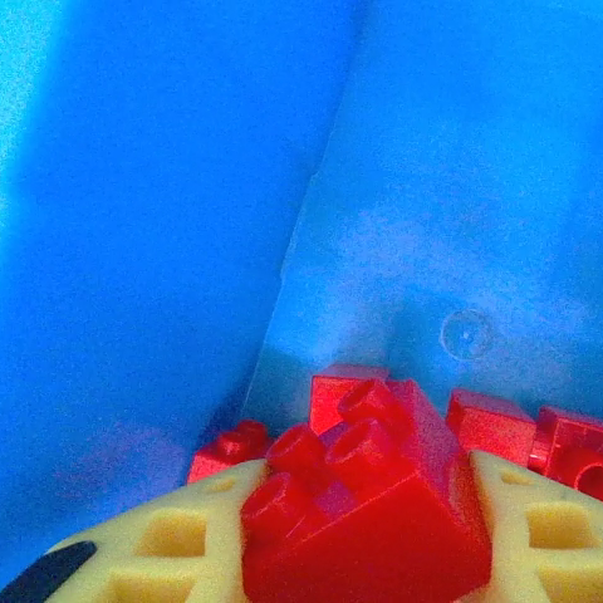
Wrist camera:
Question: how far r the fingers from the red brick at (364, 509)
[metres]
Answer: 0.025 metres

